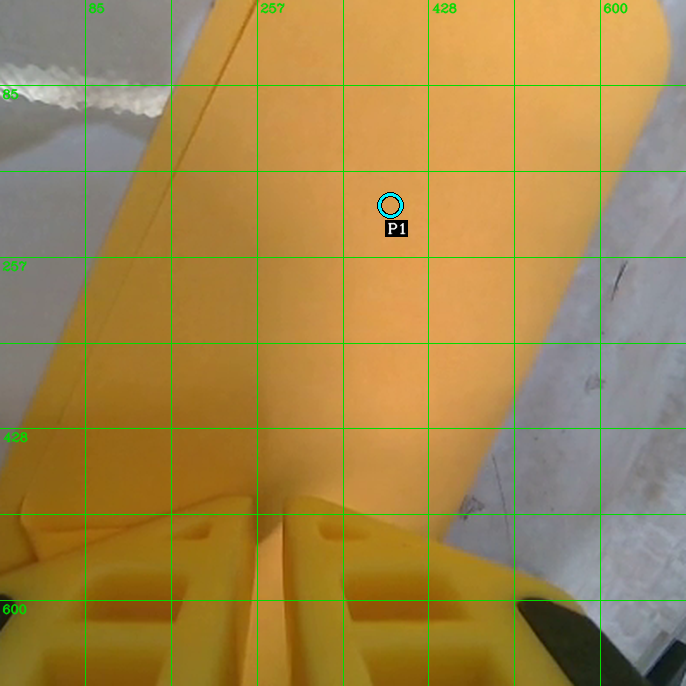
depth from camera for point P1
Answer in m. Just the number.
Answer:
0.091
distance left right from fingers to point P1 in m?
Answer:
0.017 to the right
